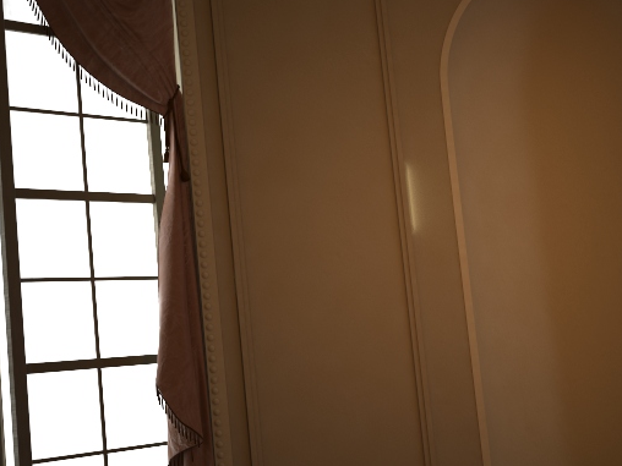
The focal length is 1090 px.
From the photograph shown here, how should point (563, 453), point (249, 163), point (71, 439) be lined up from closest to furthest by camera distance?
point (71, 439)
point (249, 163)
point (563, 453)

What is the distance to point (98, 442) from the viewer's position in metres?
4.03

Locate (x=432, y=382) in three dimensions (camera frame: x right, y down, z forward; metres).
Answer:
(0.47, 0.58, 4.19)

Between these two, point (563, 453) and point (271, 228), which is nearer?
point (271, 228)

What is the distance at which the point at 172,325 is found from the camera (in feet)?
13.0

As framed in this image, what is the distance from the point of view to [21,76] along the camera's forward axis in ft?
13.4

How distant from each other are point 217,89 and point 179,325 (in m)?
0.93

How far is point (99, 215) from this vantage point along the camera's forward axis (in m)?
4.19

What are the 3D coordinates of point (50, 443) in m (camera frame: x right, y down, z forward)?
(-0.90, 0.73, 3.92)

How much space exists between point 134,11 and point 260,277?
110 centimetres

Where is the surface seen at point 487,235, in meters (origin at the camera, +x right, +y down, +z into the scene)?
(0.75, 0.01, 4.58)

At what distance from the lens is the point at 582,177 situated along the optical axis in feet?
15.4

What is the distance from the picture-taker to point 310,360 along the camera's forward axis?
415 centimetres

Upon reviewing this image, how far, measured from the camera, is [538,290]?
15.3ft

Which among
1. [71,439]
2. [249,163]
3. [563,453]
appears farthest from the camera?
[563,453]

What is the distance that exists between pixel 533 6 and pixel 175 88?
63.0 inches

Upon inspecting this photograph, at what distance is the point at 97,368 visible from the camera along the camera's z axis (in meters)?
4.08

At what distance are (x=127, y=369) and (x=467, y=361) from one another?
128 cm

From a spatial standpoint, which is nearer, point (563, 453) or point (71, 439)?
point (71, 439)

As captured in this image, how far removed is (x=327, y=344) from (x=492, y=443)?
0.80 meters

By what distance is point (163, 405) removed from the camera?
3.91m

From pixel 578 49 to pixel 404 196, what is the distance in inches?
45.1
